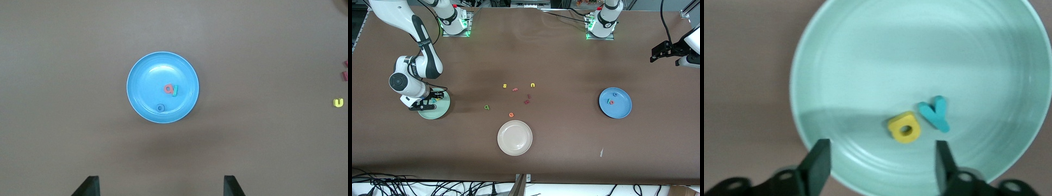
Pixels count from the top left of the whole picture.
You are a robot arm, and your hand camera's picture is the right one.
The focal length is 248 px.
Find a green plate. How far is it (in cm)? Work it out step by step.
Location: (855, 22)
Endpoints: (795, 123), (1046, 35)
Span in pixels = sqrt((1046 - 795)^2 + (123 - 35)^2) = 266 px
Actual span ≈ 19.6 cm
Distance = focal length * actual span / span in pixels = 248 * 19.6 / 266 = 18.3 cm
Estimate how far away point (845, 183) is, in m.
0.20
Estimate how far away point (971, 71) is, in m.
0.20
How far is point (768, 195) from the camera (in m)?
0.10
